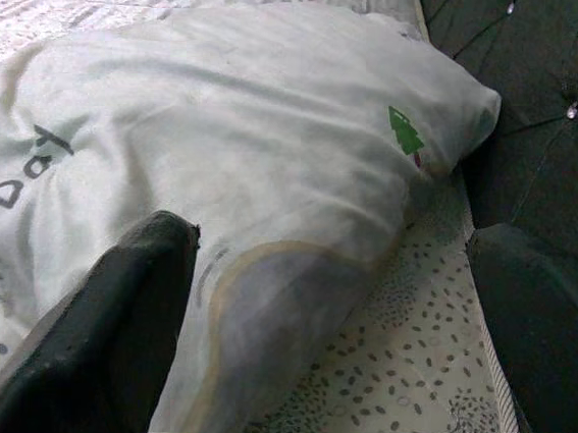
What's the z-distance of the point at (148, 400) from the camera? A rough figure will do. about 3 inches
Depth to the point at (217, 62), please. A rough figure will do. about 12 inches
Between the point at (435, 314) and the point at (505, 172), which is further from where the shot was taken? the point at (505, 172)
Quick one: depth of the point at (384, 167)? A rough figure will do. about 12 inches
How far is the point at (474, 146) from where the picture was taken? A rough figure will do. about 20 inches
